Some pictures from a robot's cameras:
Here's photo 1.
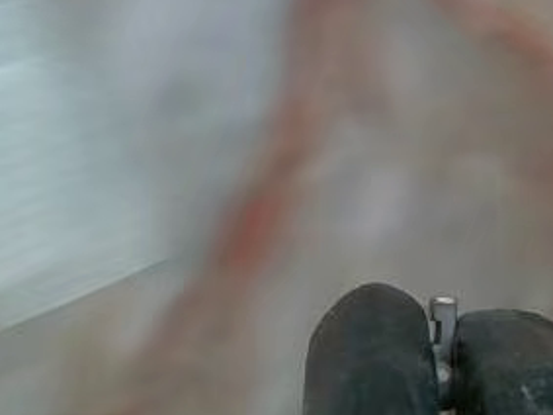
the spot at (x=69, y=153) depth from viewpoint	14.7 cm
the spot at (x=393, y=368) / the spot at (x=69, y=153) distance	9.2 cm
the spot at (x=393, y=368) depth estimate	7.1 cm
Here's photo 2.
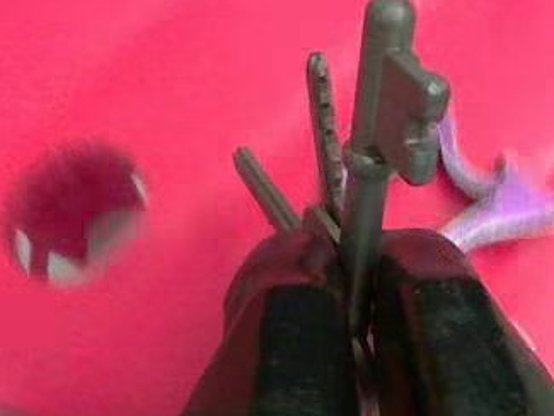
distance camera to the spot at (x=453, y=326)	6.5 cm
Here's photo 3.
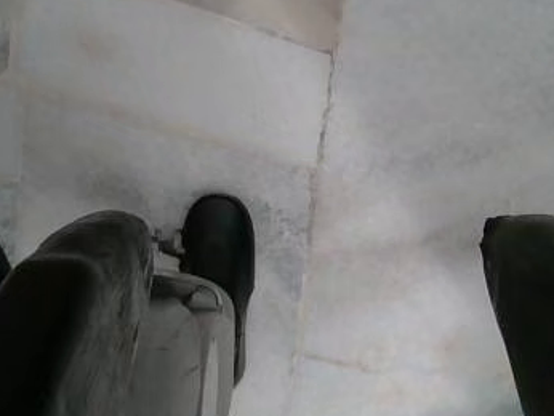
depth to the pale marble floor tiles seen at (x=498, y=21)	62.5 cm
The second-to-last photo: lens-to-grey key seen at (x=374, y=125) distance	7.7 cm
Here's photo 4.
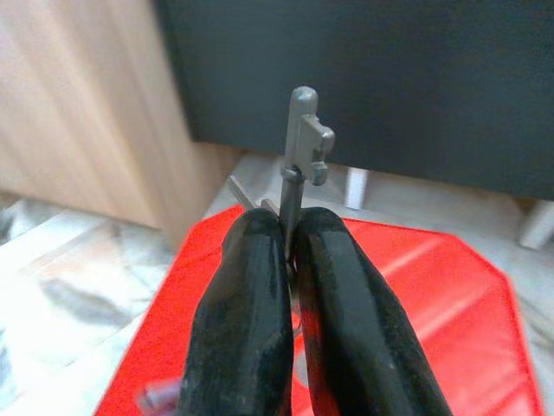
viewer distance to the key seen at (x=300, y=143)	8.0 cm
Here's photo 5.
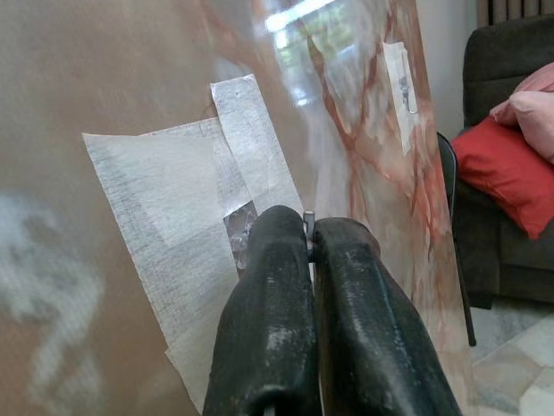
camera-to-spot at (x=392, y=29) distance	34.7 cm
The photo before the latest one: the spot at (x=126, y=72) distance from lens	54.3 cm
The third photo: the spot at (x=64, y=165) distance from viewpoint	62.5 cm
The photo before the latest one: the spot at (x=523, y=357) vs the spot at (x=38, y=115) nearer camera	the spot at (x=523, y=357)
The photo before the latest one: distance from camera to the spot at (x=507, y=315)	22.5 cm
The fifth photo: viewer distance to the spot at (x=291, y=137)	17.0 cm
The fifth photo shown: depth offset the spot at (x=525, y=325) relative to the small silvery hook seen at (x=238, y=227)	97.9 cm
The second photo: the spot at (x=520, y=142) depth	15.8 cm
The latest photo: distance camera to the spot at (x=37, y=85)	8.2 cm
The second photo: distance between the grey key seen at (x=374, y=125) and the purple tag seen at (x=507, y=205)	7.7 cm
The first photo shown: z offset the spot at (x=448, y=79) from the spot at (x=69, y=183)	7.9 cm
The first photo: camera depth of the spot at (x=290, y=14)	18.3 cm
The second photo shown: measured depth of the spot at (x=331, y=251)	8.8 cm
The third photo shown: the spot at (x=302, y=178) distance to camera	63.3 cm
